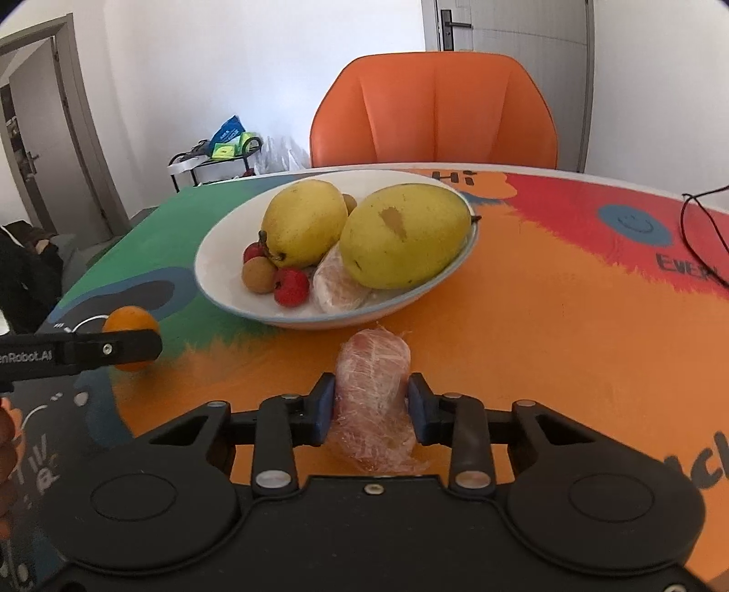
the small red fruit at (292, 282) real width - 2.2 cm
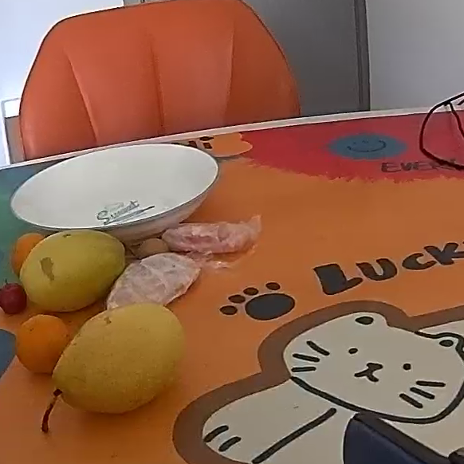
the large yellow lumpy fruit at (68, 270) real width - 7.5 cm
